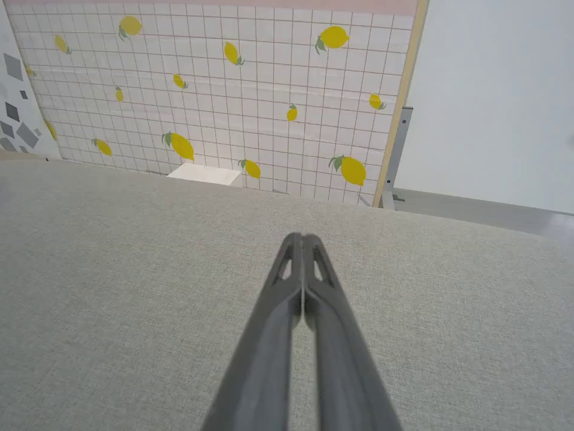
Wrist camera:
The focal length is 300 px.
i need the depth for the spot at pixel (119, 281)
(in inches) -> 11.5 inches.
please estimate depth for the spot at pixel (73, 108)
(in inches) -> 41.4 inches.
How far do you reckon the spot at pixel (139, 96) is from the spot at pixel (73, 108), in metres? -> 0.297 metres.
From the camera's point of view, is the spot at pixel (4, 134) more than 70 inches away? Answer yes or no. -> No.
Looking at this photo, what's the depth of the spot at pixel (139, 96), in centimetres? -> 96.7 centimetres.
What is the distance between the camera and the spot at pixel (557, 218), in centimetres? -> 104.3 centimetres.
